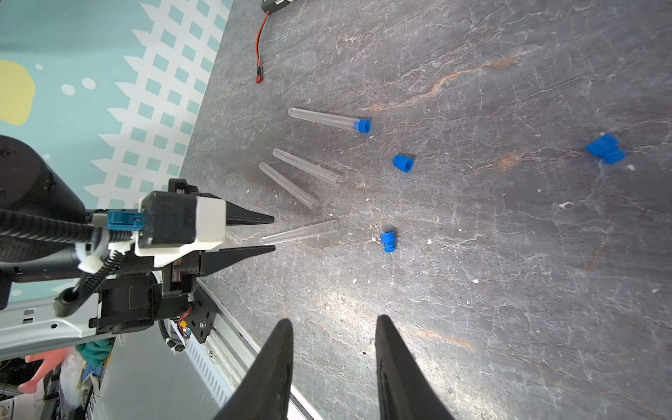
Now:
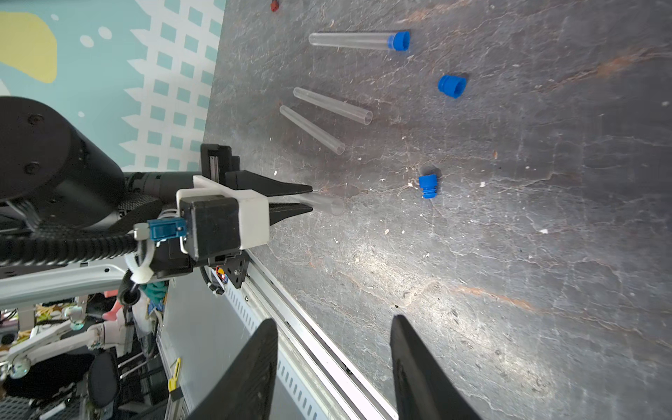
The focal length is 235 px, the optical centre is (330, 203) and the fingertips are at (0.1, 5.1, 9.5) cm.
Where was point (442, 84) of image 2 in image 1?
[395, 161]
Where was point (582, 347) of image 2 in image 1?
[510, 379]
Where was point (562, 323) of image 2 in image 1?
[495, 359]
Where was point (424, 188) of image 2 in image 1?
[385, 243]
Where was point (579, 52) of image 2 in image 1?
[485, 150]
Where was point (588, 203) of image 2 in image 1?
[502, 259]
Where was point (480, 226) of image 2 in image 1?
[430, 277]
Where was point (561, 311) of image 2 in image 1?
[493, 348]
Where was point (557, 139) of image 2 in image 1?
[478, 209]
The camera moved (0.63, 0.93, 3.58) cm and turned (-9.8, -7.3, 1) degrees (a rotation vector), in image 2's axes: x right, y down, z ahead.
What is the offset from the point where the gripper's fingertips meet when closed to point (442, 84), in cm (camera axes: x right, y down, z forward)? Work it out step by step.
In image 1: (395, 161)
Lens distortion: small, but non-square pixels can throw off triangulation
Depth ~ 21.6 cm
Right of the camera ~ 10.3 cm
Down from the camera ~ -10.2 cm
Offset = (right, down, depth) - fingertips = (10.3, -10.2, 21.6) - (0.1, 5.1, 9.5) = (10.2, -15.3, 12.1) cm
Is that point where the fingertips would close? no
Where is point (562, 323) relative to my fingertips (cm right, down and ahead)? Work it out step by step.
In image 1: (495, 359)
Lens distortion: small
With the camera's turn undone = (495, 359) rotated by (9.8, 7.3, -1) degrees = (528, 316)
Shift in x = 528 - 562 = -34 px
Pixels from centre = 528 - 330 = 198 px
Depth = (focal length * move right - pixels from centre * move ahead) / shift = (235 * 0.63 - 198 * 3.58) / (-34) = (148.05 - 708.84) / (-34) = -560.79 / (-34) = 16.5 cm
Right of the camera ~ 16.3 cm
Down from the camera ~ 7.9 cm
Offset = (right, down, depth) - fingertips = (16.3, 7.9, 16.5) - (0.1, 5.1, 9.5) = (16.2, 2.8, 7.0) cm
Is that point where the fingertips would close? no
